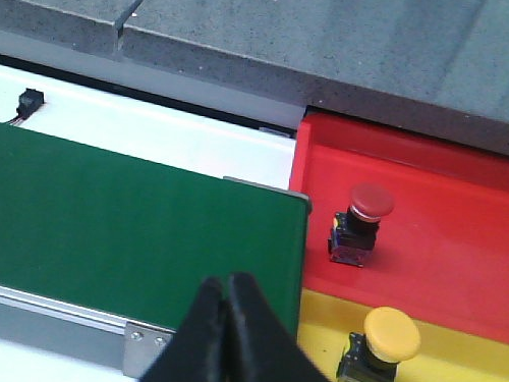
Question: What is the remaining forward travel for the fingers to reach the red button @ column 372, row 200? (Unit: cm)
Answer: 29.6 cm

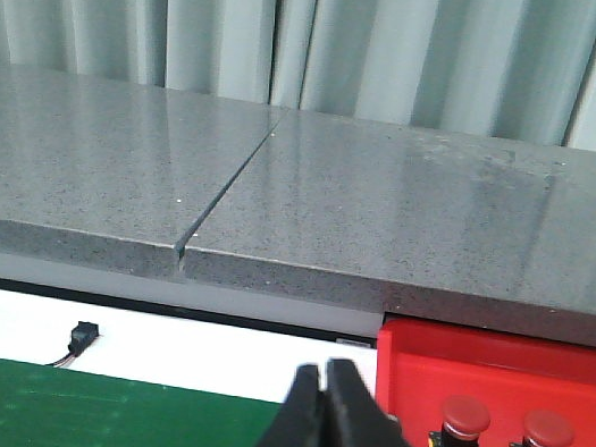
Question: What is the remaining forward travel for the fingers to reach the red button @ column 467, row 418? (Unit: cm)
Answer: 25.9 cm

